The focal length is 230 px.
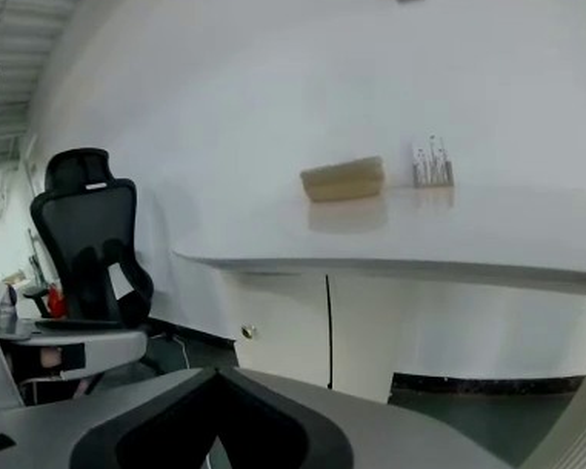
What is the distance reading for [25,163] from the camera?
167.5 cm

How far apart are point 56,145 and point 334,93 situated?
219.1cm

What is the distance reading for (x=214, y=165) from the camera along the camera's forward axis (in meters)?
0.84

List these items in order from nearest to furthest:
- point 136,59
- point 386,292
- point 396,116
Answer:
point 386,292, point 396,116, point 136,59

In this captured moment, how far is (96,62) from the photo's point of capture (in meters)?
0.88

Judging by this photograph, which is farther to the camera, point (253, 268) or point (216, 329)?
point (216, 329)

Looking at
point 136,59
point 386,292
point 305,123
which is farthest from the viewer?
point 136,59

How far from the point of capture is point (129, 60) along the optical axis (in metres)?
0.81

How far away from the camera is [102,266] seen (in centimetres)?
73.7

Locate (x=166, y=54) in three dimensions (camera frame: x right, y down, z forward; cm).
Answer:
(-47.7, -78.7, 75.6)

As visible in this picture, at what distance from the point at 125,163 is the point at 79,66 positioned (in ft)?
2.93

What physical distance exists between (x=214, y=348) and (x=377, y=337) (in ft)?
3.39

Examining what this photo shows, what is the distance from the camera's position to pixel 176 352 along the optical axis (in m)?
1.09

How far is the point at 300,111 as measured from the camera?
693mm

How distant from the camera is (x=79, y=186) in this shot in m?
0.62

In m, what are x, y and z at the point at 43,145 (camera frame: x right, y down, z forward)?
(-2.316, -0.965, 1.352)

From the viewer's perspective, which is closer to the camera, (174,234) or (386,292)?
(386,292)

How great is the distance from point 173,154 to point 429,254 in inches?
39.38

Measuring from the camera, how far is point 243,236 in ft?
1.26

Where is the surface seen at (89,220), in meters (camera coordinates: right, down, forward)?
(-0.793, -0.071, 0.691)

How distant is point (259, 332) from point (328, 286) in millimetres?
145

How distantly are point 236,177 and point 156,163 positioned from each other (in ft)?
1.47

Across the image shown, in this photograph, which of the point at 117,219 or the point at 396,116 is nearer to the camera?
the point at 396,116
